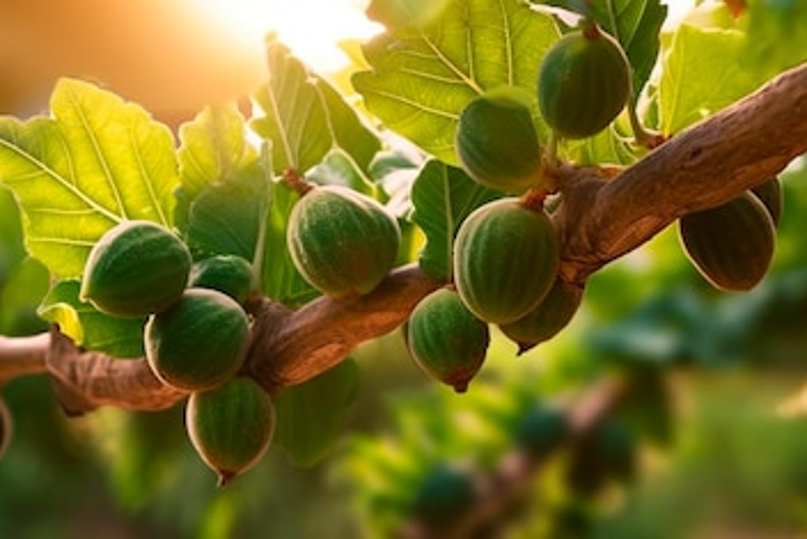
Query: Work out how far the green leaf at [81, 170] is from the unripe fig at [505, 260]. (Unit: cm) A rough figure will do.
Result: 19
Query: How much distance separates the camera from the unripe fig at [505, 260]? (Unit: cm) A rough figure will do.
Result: 71
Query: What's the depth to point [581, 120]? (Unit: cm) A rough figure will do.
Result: 70
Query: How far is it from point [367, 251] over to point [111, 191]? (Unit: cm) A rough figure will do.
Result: 13
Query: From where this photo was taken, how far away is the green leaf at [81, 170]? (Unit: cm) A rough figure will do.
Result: 82
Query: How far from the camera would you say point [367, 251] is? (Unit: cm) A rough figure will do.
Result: 75
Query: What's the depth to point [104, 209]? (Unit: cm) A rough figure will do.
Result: 83
